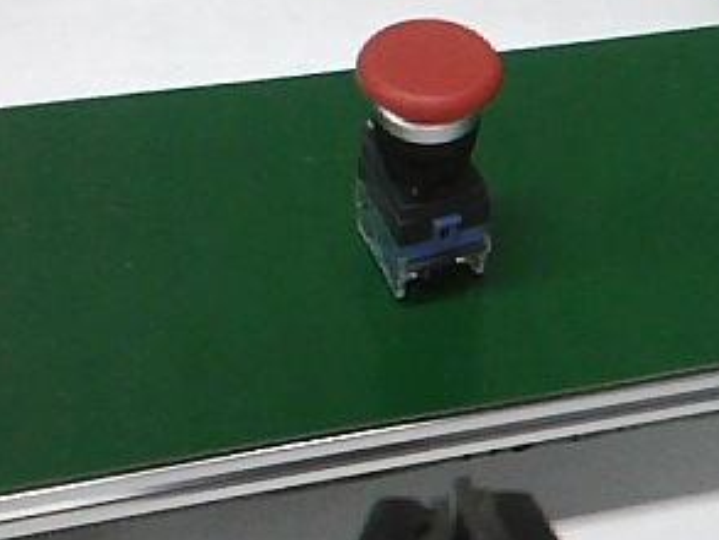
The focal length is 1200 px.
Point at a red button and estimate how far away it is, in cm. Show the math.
Location: (425, 69)
Endpoints: (357, 72), (501, 72)
Apparent size = 501 - 357 = 144 px
Real size ≈ 3.6 cm
Distance from the camera = focal length * real size / apparent size = 1200 * 3.6 / 144 = 30.0 cm
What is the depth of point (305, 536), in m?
0.383
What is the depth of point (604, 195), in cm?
38.8
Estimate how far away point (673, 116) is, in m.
0.414
